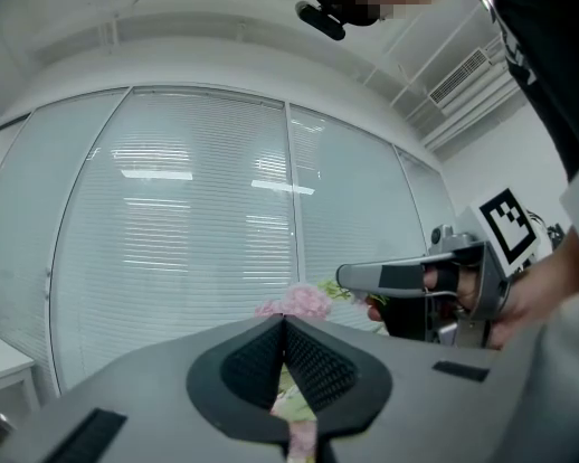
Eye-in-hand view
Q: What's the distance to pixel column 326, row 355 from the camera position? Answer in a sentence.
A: Pixel column 326, row 355 is at a depth of 66 millimeters.
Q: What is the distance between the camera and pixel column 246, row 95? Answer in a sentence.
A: Pixel column 246, row 95 lies at roughly 948 millimeters from the camera.
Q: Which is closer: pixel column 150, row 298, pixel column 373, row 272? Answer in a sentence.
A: The nearer to the camera, of pixel column 150, row 298 and pixel column 373, row 272, is pixel column 373, row 272.
